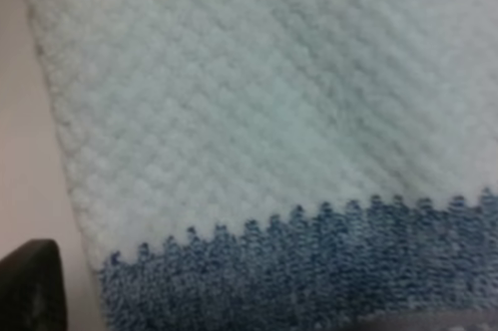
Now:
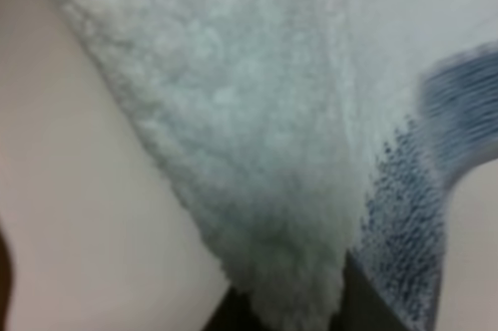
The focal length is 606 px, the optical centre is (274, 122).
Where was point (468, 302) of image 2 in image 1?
out of view
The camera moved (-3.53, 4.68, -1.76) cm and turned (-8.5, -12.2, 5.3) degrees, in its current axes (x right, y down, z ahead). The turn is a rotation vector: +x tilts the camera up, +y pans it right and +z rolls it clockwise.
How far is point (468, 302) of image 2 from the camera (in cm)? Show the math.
Match in image 1: out of view, so can't triangulate
Depth ≈ 26.8 cm
